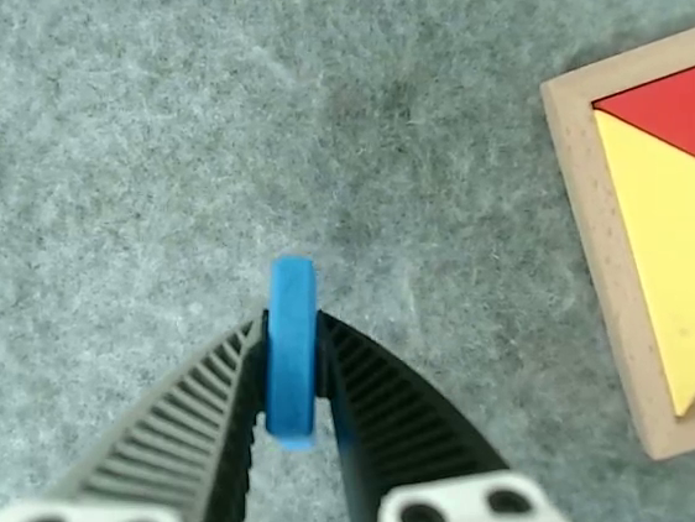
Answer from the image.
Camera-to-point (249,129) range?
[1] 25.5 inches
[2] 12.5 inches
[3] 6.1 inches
3
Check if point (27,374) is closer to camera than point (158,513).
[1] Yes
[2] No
2
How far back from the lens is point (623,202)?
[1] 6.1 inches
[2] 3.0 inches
1
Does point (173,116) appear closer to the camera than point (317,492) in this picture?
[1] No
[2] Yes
2
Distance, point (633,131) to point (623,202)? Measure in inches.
0.7 inches
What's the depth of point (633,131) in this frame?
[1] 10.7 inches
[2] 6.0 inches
2
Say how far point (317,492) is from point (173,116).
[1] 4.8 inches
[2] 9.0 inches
1
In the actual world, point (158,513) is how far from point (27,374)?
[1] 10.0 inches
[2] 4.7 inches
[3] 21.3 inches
2
